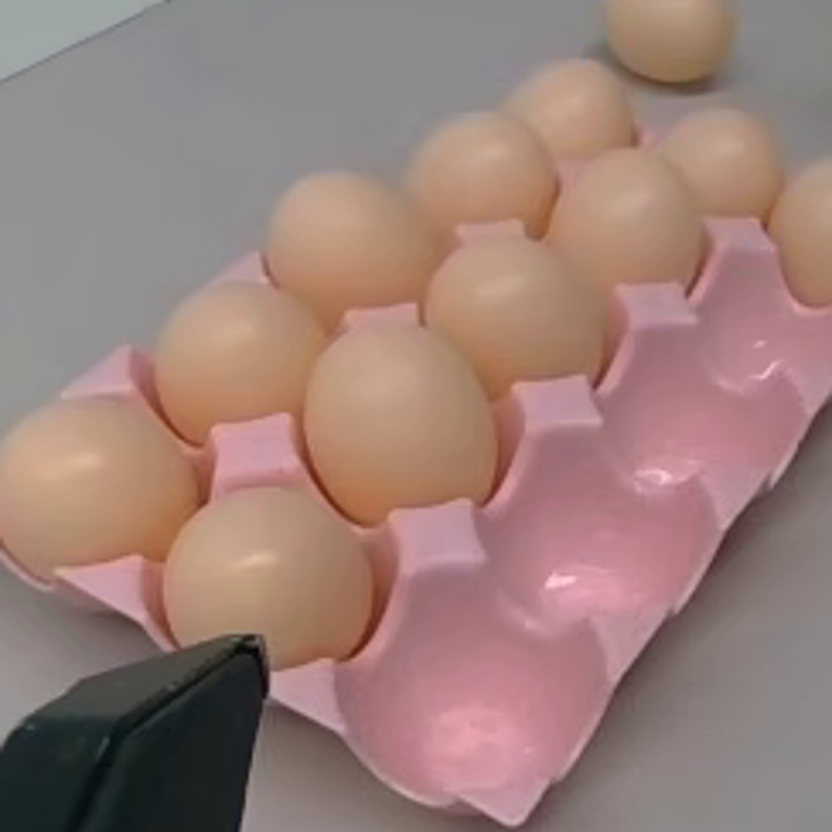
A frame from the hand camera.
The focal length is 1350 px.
Prompt: Would a ruler show the smooth tan-orange egg at (264, 560) as wider than 0.05m? Answer yes or no.
Response: No

Prompt: Could you estimate how far the smooth tan-orange egg at (264, 560) is from the camera? A rough figure will do.
Response: 0.24m

